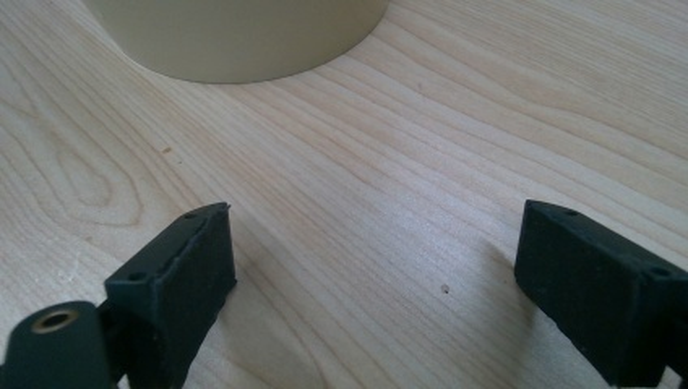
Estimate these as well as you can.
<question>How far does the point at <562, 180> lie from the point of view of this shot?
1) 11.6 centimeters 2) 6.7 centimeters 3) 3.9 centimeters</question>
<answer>1) 11.6 centimeters</answer>
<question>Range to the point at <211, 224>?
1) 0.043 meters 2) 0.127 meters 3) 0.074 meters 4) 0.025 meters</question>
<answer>3) 0.074 meters</answer>
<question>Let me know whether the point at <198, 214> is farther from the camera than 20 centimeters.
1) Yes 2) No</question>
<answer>2) No</answer>
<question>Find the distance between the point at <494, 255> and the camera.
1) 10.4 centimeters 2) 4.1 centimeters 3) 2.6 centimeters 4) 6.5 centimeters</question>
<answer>1) 10.4 centimeters</answer>
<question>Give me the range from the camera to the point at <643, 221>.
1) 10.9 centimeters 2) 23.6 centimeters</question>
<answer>1) 10.9 centimeters</answer>
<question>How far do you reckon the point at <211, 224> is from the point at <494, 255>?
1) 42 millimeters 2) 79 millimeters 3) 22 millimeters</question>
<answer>2) 79 millimeters</answer>
